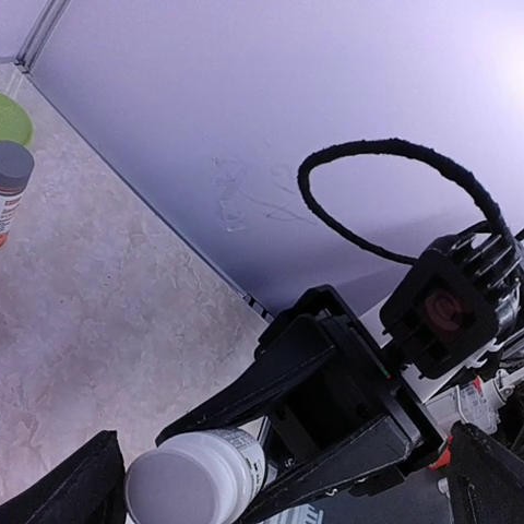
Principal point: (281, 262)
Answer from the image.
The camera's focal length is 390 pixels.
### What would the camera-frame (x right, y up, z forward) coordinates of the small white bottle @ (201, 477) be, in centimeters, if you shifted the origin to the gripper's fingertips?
(-2.2, -0.3, -0.9)

